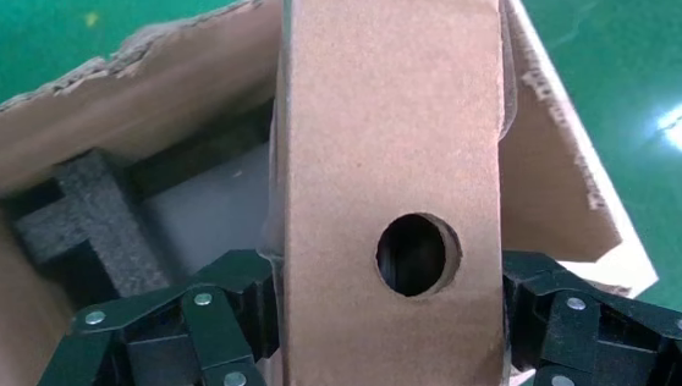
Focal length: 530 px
> From the camera, how far is the point at (221,186)?
57.1 centimetres
> From the camera, how far is the point at (20,298)?
41.3 centimetres
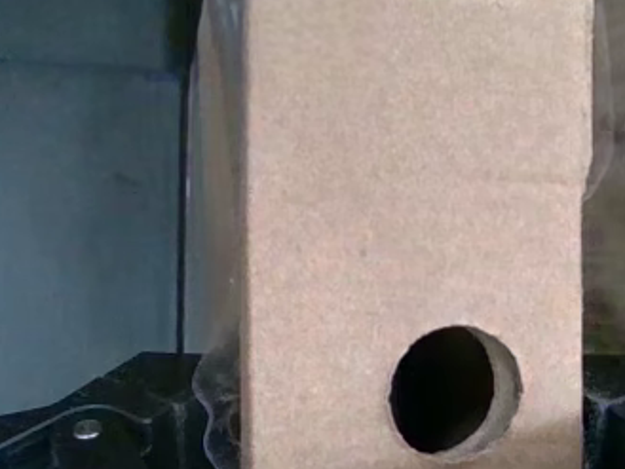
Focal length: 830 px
> From the camera, how far is the point at (268,318)?
11.1 centimetres
> From the camera, how far is the point at (356,327)?
11.3 centimetres
